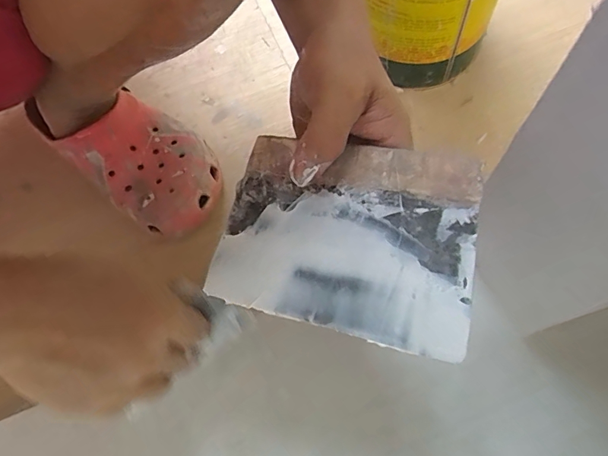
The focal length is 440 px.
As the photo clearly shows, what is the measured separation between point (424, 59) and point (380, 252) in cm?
29.8

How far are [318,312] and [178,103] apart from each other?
38.4 cm

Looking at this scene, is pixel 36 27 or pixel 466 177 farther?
pixel 36 27

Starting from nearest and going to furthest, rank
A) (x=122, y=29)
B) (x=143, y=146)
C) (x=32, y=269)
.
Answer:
(x=32, y=269), (x=122, y=29), (x=143, y=146)

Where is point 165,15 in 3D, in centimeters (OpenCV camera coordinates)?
(-7.4, -11.4, 23.7)

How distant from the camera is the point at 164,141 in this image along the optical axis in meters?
0.451

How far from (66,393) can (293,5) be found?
0.868ft

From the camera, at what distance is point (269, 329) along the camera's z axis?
32.5 centimetres

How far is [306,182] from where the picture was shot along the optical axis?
237 millimetres

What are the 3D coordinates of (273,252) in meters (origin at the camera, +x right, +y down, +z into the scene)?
(-0.017, 0.013, 0.240)

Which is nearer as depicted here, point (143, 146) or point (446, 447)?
point (446, 447)

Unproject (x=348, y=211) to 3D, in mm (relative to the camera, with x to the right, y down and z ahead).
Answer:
(24, -9, 232)

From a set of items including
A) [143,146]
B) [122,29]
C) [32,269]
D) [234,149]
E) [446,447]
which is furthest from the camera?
[234,149]

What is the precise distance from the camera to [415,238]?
215 mm

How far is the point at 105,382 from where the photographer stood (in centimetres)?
22.5

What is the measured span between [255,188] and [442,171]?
0.344ft

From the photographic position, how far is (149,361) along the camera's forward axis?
0.767ft

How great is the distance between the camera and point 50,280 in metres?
0.220

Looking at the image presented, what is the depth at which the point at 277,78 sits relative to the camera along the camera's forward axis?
0.511 metres

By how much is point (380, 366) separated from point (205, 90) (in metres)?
0.377

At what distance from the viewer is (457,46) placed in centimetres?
43.3

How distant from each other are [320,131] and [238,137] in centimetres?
28.6

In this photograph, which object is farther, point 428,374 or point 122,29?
point 428,374
